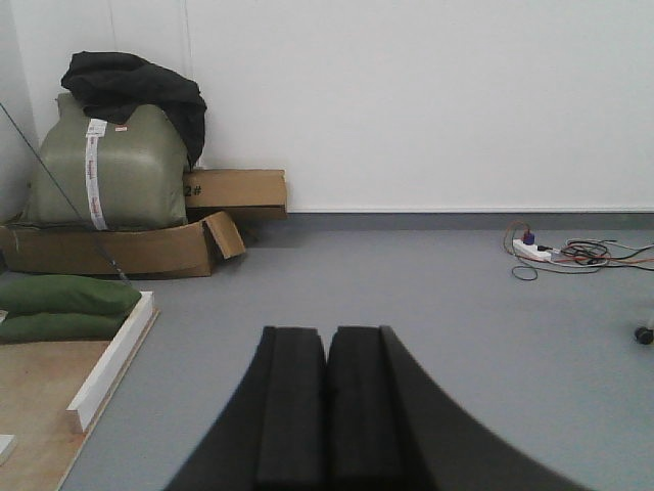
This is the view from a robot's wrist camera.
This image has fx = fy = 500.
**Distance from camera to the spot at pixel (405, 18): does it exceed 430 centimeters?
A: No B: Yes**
A

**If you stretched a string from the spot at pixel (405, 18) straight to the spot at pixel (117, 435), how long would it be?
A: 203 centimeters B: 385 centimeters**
A

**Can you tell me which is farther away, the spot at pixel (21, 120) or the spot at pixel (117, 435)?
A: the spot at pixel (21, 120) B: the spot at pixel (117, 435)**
A

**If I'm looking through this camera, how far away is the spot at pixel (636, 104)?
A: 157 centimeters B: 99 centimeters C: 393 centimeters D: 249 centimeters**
D

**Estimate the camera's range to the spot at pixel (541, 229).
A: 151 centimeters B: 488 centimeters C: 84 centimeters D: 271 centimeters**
D

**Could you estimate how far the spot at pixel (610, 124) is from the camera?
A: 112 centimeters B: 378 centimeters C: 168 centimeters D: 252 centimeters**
D

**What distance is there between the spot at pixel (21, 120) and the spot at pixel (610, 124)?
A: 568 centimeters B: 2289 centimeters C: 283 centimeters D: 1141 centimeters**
C

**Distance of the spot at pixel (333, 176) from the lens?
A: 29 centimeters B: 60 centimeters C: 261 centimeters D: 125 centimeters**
C

